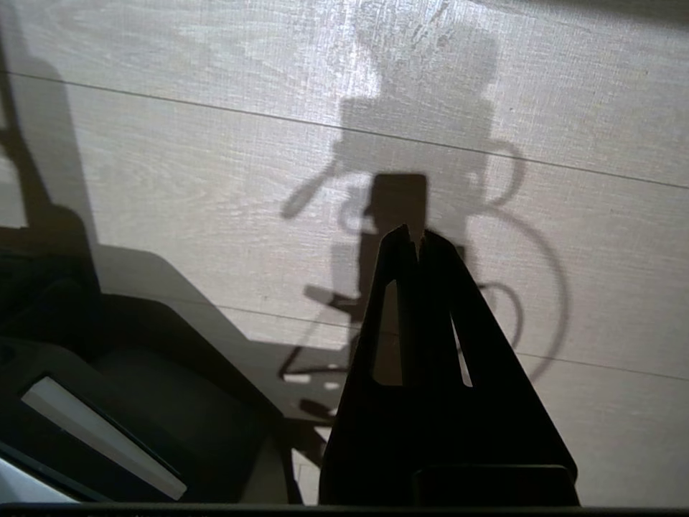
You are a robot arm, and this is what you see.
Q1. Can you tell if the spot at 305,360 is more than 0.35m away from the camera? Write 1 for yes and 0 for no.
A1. 1

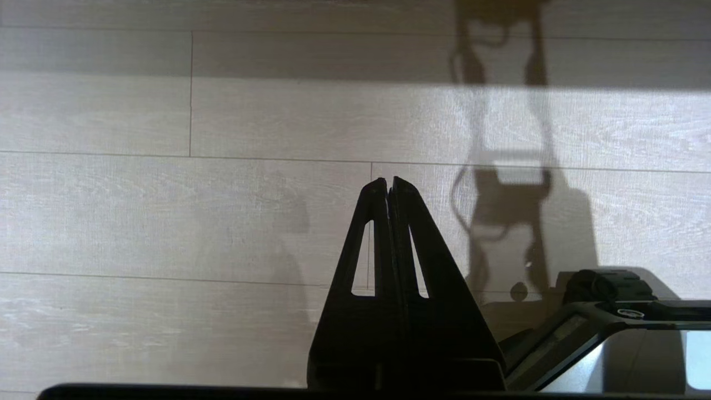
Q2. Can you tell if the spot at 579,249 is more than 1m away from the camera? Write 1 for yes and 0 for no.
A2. 0

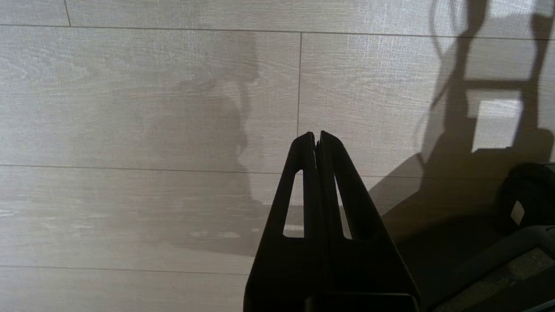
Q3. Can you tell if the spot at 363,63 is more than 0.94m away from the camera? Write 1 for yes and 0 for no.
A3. 0

